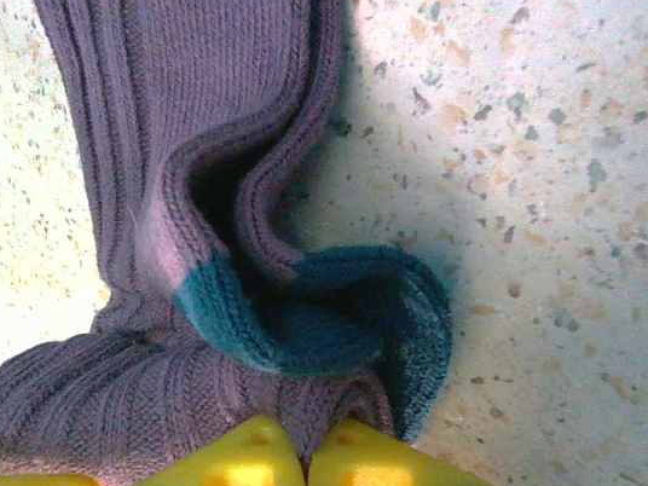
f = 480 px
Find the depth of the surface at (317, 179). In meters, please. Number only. 0.095
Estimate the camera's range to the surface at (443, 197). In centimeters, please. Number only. 8.2
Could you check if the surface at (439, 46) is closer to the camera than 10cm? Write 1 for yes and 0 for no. 1
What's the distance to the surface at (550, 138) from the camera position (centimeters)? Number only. 7.1
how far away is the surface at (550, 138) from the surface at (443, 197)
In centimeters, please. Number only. 1.8
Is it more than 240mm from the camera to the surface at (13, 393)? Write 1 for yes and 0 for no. 0
